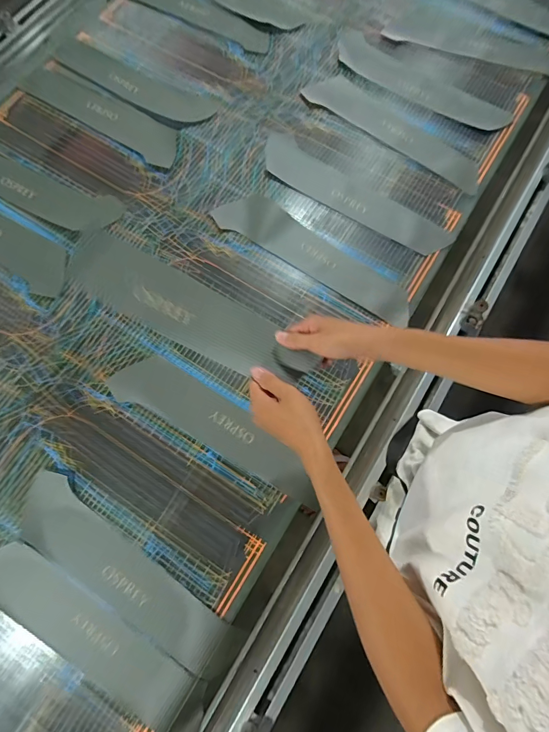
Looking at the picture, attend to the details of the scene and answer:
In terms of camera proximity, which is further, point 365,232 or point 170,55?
point 170,55

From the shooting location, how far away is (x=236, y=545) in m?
0.613

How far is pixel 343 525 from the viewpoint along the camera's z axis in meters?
0.375

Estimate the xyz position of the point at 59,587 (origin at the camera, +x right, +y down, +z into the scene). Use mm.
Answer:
(-356, 368, 595)

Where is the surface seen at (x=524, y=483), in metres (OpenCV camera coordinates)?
(0.216, 0.102, 0.310)

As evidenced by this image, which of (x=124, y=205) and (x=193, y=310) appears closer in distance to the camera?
(x=193, y=310)

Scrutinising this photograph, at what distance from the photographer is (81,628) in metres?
0.574

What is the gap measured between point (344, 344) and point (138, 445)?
43.1cm

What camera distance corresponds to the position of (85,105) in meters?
0.861

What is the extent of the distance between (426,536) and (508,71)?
3.734 feet

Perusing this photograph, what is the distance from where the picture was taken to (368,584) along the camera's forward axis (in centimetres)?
35.0

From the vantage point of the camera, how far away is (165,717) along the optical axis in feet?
1.807

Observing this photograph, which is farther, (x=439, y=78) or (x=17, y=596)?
(x=439, y=78)

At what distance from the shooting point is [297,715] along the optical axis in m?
1.050

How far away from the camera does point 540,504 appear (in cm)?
28.5

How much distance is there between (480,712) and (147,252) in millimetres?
813

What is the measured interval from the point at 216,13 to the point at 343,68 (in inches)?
14.68

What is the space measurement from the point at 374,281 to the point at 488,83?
63.4cm

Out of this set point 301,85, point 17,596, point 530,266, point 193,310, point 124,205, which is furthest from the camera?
point 530,266

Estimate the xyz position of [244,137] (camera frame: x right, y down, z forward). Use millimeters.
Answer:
(-71, -531, 833)

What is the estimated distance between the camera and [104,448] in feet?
2.153

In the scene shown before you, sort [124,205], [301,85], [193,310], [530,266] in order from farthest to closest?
[530,266]
[301,85]
[124,205]
[193,310]

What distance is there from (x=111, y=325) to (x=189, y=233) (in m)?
0.252
